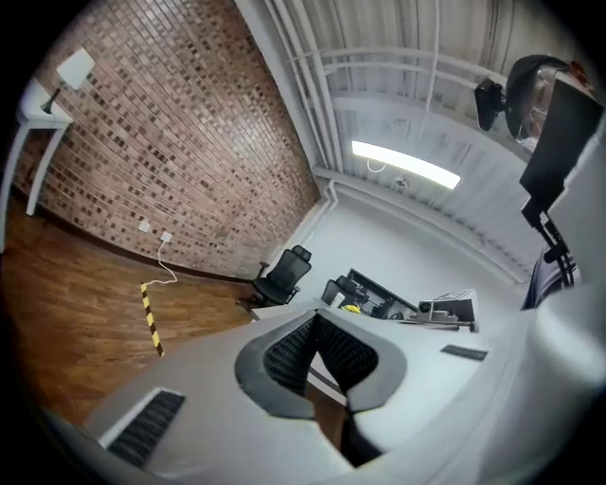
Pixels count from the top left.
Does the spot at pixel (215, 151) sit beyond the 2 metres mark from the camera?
no
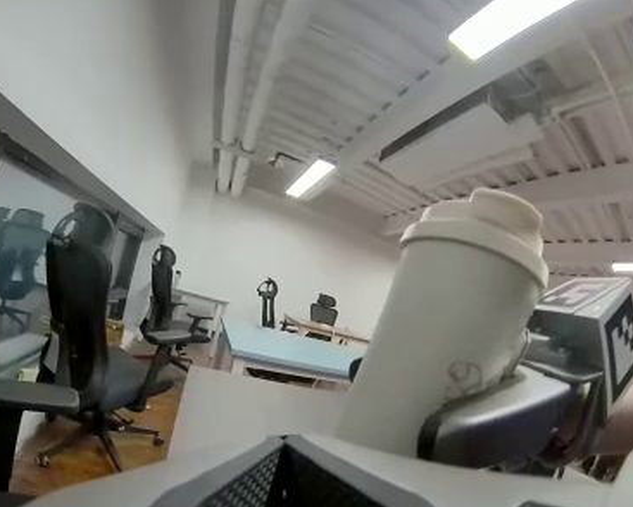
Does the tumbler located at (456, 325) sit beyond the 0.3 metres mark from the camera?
no
